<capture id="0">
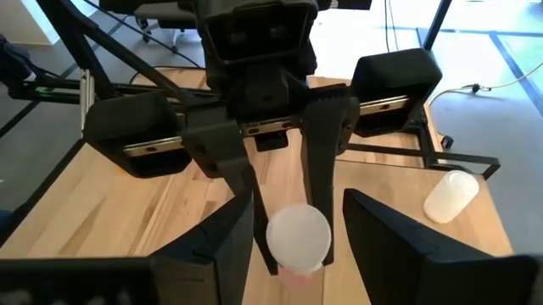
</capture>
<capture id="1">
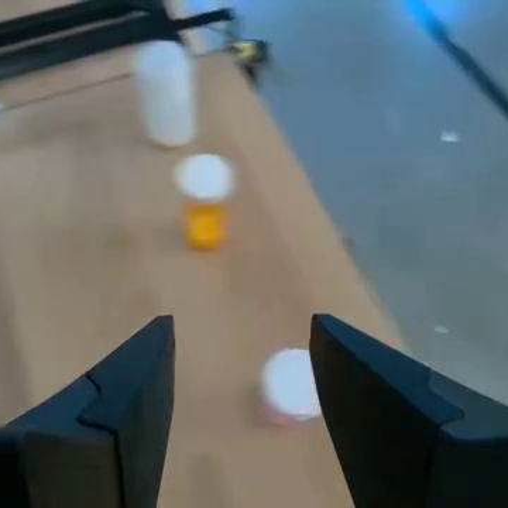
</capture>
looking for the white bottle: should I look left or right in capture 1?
Left
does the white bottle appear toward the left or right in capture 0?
Right
